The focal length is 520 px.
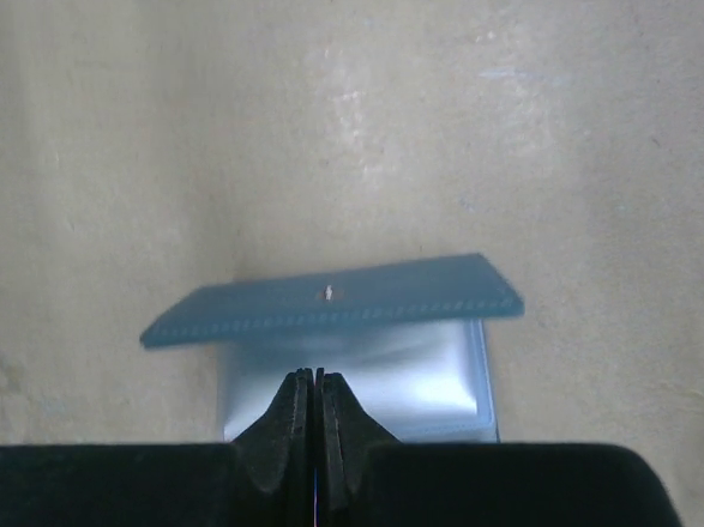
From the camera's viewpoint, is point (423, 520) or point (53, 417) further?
point (53, 417)

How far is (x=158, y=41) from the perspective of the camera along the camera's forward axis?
0.23 m

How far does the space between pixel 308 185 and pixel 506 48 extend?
0.328 ft

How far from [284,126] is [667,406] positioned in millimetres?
189

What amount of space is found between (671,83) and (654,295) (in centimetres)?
8.5

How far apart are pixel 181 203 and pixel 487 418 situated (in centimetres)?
15.4

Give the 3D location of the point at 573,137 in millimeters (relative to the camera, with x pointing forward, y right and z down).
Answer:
(215, 89, -51)

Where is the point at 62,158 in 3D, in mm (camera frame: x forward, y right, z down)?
(233, -134, -49)

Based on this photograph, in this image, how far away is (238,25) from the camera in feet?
0.76

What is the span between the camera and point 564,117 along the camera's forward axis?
216 millimetres

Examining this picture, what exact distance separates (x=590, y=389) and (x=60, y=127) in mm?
256

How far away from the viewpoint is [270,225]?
0.22 meters

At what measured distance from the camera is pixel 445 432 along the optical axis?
19.0 centimetres

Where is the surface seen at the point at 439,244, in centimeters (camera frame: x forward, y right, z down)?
(21.5, 3.5, -0.8)

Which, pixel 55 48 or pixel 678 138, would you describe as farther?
pixel 55 48

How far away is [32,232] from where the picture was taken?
0.23m

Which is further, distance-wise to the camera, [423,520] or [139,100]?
[139,100]

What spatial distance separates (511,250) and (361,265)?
0.06 meters

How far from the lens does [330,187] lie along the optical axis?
22.1 centimetres

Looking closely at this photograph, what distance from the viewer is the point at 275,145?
22.5cm

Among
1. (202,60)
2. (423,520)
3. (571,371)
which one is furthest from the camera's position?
(202,60)

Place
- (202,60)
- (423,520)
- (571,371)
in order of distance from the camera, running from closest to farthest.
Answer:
(423,520)
(571,371)
(202,60)

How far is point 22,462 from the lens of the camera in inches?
1.24
